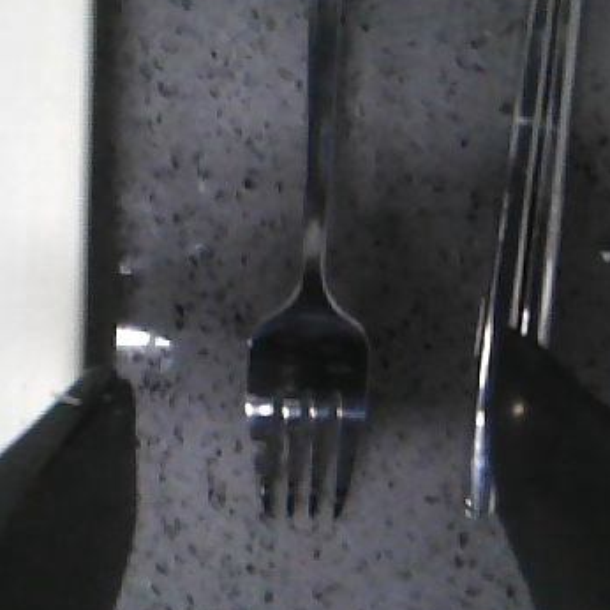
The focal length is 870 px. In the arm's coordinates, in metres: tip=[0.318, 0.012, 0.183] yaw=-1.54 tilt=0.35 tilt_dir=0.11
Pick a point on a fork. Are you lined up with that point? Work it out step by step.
Fork: pixel (305, 378)
Where the gripper would land: (331, 344)
Error right in the image ~ -0.005 m
Error up in the image ~ -0.006 m
Image right, in the arm's axes = (cos(yaw), sin(yaw)) = (cos(-1.54), sin(-1.54)) = (0.031, -1.000)
Image up, in the arm's axes = (-sin(yaw), cos(yaw)) = (1.000, 0.031)
Move = error right * image right + error up * image up = -0.005 * (0.031, -1.000) + (-0.006) * (1.000, 0.031) = (-0.006, 0.005) m
Target = tip + move = (0.318, 0.012) + (-0.006, 0.005) = (0.312, 0.017) m
Distance to move = sqrt((-0.006)**2 + 0.005**2) = 0.008 m
Lined up (within 0.02 m)? 0.008 < 0.02, so yes
